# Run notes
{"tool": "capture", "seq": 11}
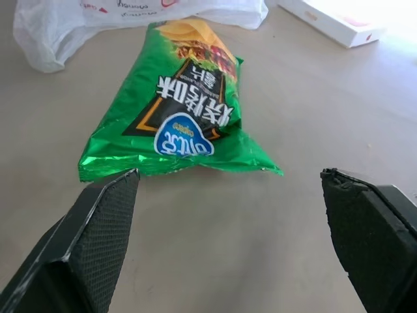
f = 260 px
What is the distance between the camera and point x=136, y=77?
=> 20.4 cm
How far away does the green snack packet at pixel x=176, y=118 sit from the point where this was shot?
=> 20.3 cm
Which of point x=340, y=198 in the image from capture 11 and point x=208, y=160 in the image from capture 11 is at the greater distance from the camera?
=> point x=208, y=160 in the image from capture 11
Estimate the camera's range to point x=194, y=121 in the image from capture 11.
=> 21.5 cm
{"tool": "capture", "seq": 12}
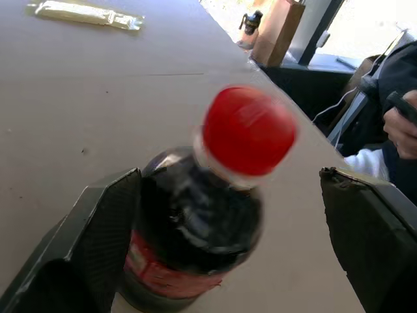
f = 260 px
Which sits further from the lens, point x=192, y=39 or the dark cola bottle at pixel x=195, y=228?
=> point x=192, y=39
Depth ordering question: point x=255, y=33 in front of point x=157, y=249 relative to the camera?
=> no
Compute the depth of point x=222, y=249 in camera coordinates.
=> 9.5 cm
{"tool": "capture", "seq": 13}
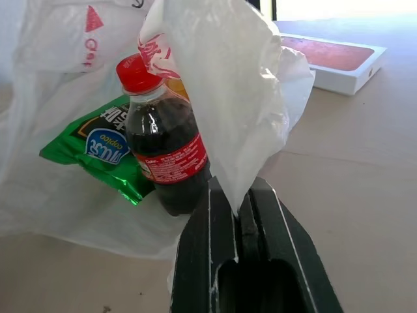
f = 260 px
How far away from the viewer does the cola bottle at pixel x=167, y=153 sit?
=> 19.2 cm
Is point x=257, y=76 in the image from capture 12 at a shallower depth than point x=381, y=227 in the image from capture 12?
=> no
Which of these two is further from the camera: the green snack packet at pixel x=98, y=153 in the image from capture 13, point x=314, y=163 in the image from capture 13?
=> point x=314, y=163 in the image from capture 13
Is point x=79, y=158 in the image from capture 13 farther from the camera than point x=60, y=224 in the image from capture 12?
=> yes
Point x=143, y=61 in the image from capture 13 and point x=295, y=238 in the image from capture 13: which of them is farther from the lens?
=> point x=143, y=61 in the image from capture 13
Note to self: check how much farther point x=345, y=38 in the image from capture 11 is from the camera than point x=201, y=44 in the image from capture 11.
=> 16.8 cm
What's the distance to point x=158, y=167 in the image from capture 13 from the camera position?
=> 20.0 cm
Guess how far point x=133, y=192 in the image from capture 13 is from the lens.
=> 22.3 cm
